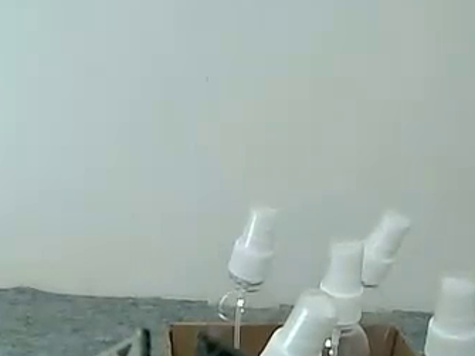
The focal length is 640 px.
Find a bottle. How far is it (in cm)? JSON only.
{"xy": [253, 250], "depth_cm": 36.0}
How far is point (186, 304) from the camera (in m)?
0.588
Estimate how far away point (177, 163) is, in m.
0.538
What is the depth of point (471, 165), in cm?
54.7
